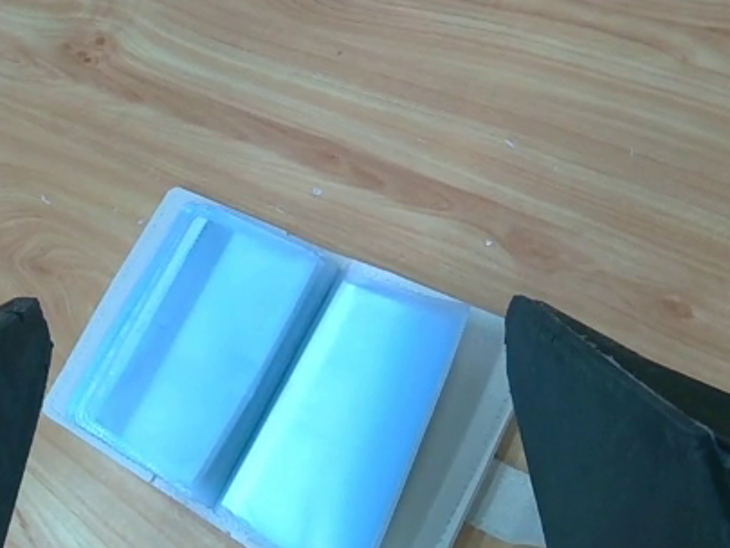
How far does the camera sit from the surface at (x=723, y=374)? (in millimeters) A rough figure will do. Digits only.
251
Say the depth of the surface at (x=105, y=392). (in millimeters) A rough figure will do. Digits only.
279
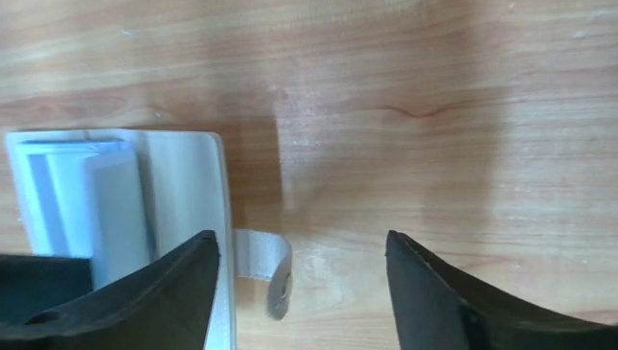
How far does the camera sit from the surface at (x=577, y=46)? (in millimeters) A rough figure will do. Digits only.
144
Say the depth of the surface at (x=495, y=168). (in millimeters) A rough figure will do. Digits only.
160
